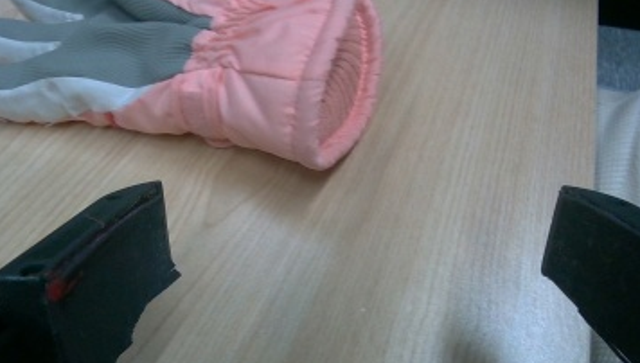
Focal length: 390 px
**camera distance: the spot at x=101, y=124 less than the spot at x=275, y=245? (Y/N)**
N.

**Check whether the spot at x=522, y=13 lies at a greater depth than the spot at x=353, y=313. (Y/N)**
Y.

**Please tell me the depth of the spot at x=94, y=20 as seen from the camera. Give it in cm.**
18.2

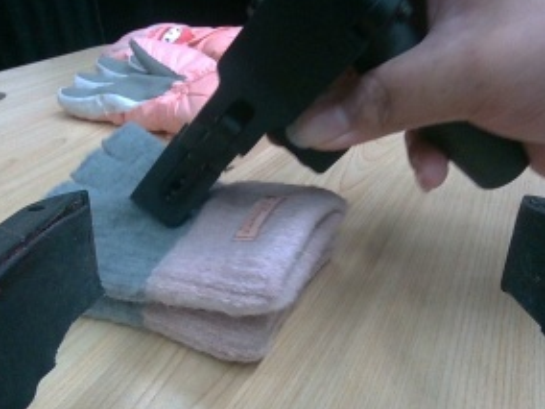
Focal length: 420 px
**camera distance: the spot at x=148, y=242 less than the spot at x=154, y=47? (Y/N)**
Y.

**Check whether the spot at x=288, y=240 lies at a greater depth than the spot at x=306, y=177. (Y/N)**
N.

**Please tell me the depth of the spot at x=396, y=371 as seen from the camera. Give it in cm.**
15.1

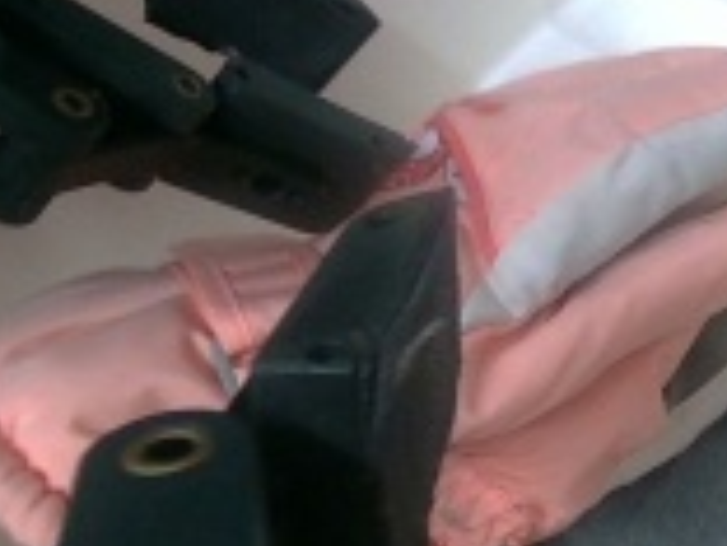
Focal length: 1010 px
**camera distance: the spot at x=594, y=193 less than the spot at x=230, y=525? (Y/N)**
N.

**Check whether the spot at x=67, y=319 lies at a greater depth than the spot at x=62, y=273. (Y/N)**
N.

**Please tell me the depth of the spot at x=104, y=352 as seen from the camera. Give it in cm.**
19.7

